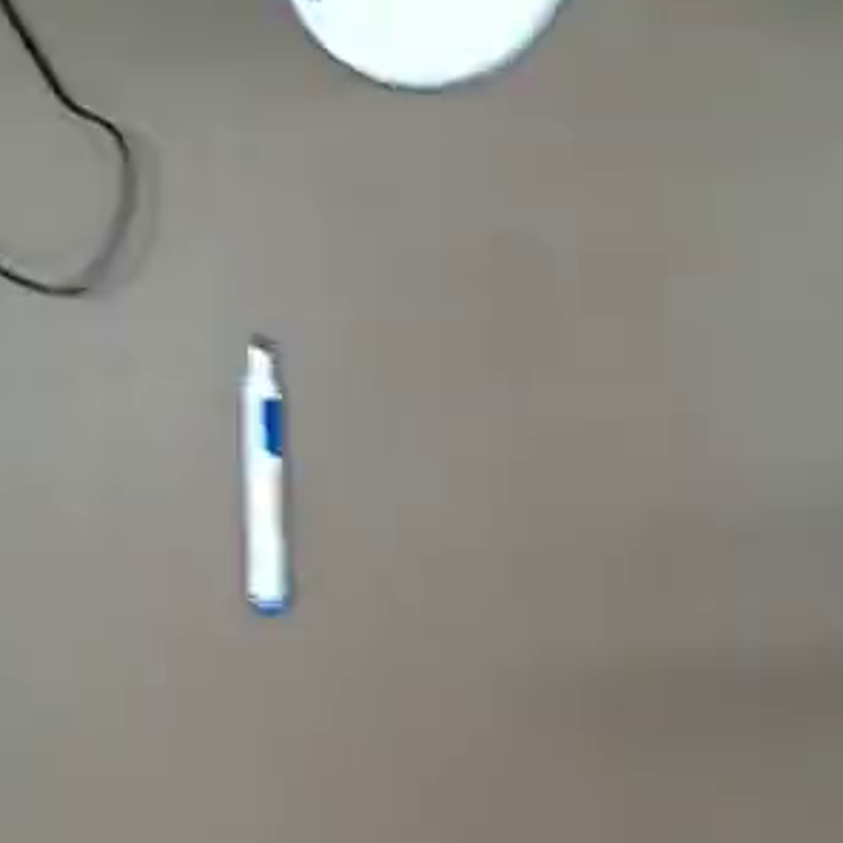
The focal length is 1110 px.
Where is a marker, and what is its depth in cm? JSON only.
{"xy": [266, 508], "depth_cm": 55.2}
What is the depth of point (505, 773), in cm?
56.6
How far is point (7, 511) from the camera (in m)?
0.562
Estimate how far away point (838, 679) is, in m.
0.554
